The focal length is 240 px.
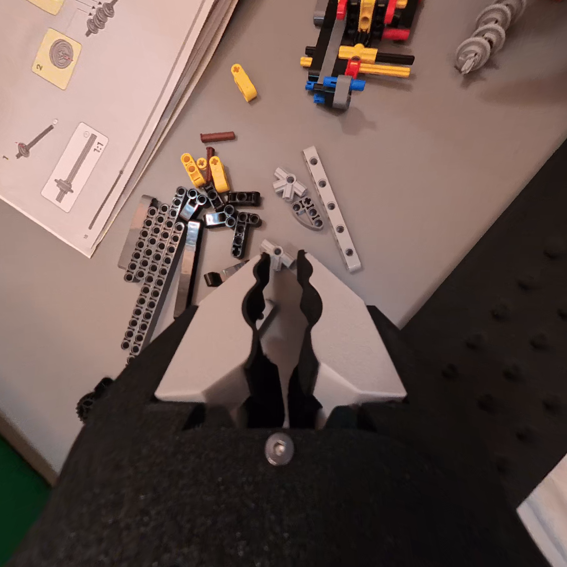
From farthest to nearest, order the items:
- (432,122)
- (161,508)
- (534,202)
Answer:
(432,122)
(534,202)
(161,508)

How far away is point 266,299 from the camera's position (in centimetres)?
15.6

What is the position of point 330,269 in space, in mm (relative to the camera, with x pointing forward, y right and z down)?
(160, 32, -9)

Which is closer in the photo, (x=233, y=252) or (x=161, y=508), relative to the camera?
(x=161, y=508)

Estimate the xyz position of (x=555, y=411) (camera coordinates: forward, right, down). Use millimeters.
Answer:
(124, 142, 67)

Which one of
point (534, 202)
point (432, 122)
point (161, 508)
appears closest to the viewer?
point (161, 508)

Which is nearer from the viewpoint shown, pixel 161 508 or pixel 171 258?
pixel 161 508

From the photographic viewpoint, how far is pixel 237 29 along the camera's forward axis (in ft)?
0.565

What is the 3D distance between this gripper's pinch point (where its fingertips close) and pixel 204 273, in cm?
5.9

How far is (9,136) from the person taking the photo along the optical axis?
0.183 m

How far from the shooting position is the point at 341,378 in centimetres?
6.8

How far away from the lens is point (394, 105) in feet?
0.523

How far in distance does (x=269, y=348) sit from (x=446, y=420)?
0.377 ft

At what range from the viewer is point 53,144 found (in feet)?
0.588

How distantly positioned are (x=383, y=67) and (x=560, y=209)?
132 millimetres

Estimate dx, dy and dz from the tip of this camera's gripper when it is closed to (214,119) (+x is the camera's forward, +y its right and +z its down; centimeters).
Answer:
(1.9, -5.0, -10.4)

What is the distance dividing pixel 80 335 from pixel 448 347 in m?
0.244

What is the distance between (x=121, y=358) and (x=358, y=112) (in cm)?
23.9

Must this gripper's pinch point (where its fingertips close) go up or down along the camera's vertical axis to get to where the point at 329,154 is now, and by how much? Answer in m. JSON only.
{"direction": "up", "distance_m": 0.074}

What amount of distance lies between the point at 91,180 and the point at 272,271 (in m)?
0.150

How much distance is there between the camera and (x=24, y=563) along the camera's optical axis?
39 millimetres

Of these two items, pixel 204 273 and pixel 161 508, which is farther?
pixel 204 273

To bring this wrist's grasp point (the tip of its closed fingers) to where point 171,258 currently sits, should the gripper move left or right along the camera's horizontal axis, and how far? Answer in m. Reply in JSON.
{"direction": "left", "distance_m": 0.076}

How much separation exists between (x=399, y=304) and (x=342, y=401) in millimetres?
108

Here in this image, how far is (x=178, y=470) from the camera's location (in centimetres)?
4.6

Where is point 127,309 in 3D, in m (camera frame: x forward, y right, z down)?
(0.172, -0.113, 0.019)

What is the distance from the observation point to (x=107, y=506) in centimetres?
4.2
